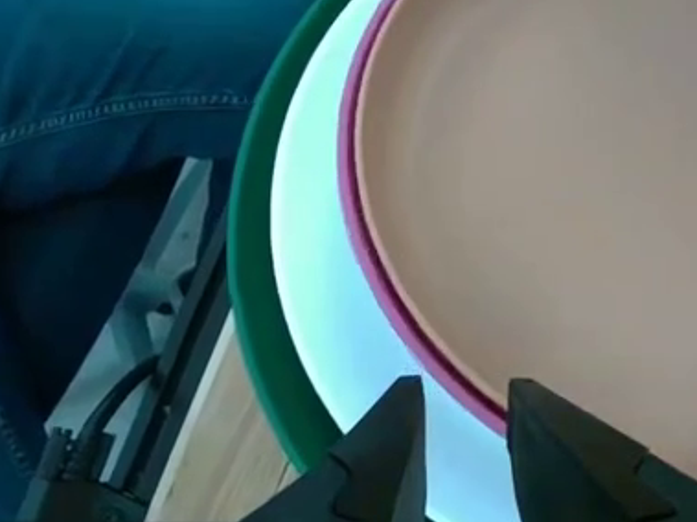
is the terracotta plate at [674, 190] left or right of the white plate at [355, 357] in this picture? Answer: Right
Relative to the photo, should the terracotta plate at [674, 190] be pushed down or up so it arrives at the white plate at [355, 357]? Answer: Down
